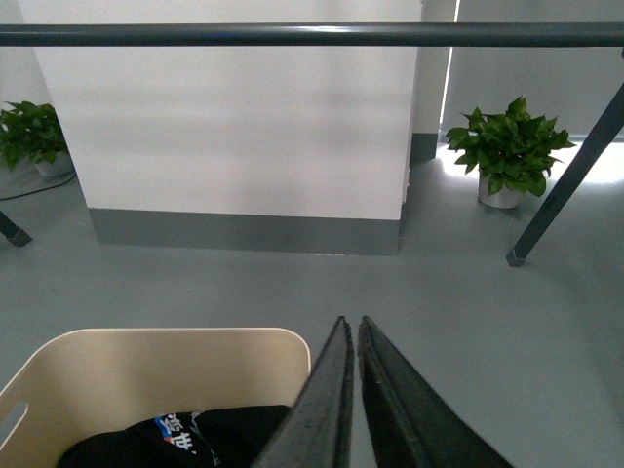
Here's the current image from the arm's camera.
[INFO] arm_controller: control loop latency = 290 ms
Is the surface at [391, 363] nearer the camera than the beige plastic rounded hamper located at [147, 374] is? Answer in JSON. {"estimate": true}
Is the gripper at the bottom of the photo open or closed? The gripper looks closed, with its two fingers nearly touching.
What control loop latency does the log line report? The log line reports a control loop latency of 290 ms.
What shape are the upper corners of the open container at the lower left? The upper corners of the container are rounded.
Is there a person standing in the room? No, nobody is visible.
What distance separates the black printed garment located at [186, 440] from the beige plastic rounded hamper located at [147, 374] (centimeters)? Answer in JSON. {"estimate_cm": 11.8}
